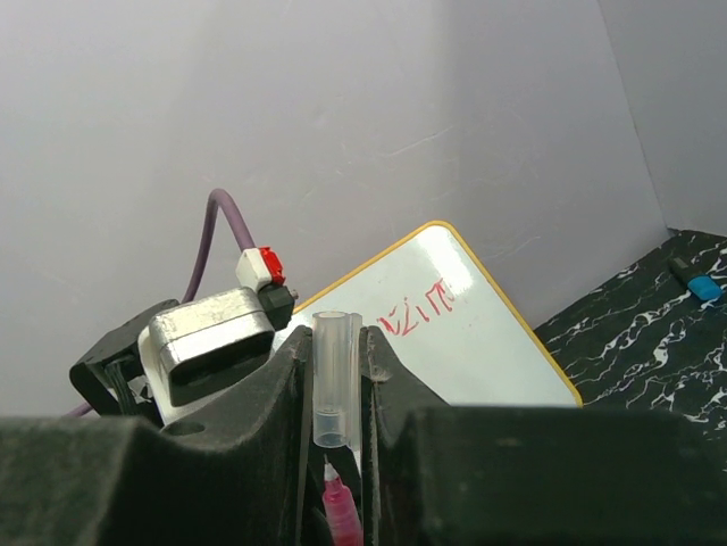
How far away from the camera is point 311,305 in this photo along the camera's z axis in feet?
1.950

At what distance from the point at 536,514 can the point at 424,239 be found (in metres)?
0.568

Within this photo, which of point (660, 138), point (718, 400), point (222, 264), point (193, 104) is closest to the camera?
point (718, 400)

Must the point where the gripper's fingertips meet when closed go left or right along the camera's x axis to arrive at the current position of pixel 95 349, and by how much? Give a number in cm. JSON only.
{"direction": "left", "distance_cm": 13.2}

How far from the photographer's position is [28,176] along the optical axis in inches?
21.75

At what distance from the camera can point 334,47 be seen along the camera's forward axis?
604 mm

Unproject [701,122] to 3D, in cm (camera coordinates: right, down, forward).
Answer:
(44.5, -19.8, 64.5)

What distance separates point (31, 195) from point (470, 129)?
550mm

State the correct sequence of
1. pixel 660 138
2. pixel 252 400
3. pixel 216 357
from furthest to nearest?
pixel 660 138, pixel 216 357, pixel 252 400

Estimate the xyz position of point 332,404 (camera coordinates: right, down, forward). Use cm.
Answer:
(-0.9, 3.7, 13.8)

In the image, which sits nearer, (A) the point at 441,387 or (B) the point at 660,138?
(A) the point at 441,387

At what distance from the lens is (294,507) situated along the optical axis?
0.092m

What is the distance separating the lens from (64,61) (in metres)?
0.535

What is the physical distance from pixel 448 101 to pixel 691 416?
0.463 metres

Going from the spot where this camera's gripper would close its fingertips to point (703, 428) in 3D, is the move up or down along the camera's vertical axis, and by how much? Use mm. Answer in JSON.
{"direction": "down", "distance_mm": 132}

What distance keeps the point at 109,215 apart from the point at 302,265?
0.241 metres

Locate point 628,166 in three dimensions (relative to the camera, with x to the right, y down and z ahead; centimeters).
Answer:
(41.0, -16.4, 76.0)

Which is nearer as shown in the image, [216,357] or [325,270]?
[216,357]

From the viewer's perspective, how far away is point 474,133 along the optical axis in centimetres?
67.8

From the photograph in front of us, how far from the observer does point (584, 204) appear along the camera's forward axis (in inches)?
29.69

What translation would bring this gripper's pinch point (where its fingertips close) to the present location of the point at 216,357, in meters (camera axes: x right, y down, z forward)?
(-0.047, 0.012, 0.034)

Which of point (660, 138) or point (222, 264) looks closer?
point (222, 264)

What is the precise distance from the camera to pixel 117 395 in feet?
0.811

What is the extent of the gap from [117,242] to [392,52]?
413 mm

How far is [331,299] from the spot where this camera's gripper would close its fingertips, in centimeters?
44.6

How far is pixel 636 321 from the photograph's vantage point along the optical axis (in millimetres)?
646

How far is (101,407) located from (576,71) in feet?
2.356
